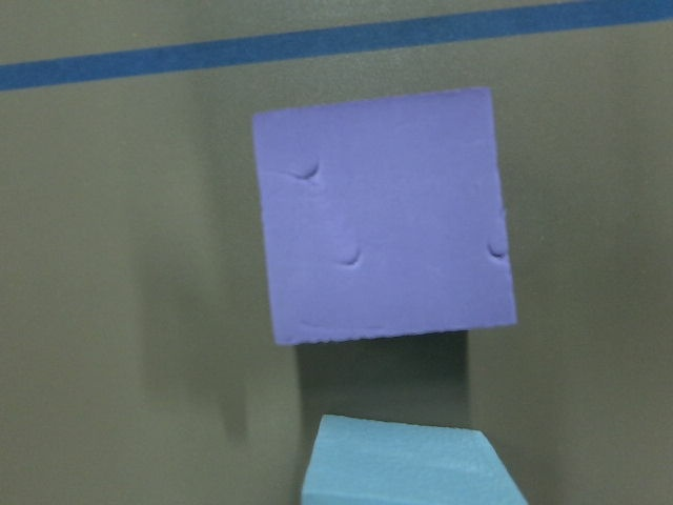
Which one is less deep in the scene, the surface at (198, 381) or the surface at (487, 219)? the surface at (487, 219)
Find the distance between the surface at (480, 136) and the camera. (Unit: centimeters) No need to be exact. roughly 12 centimetres
I want to know how far the surface at (604, 325) is from the camera. (Unit: centimeters) No need to be exact. roughly 18 centimetres
